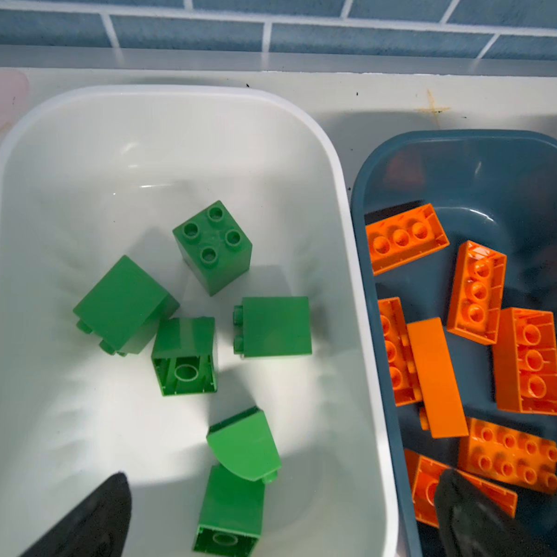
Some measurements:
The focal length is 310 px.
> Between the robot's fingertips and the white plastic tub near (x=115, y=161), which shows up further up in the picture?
The white plastic tub near (x=115, y=161).
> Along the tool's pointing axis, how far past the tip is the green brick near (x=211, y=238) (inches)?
4.2 in.
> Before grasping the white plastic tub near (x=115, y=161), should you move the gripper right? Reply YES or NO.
NO.
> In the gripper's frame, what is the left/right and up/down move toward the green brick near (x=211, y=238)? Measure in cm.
3.7 cm to the left / 4.0 cm up.
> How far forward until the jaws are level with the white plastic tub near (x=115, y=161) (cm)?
14.0 cm.
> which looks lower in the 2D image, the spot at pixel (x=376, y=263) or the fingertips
The fingertips.
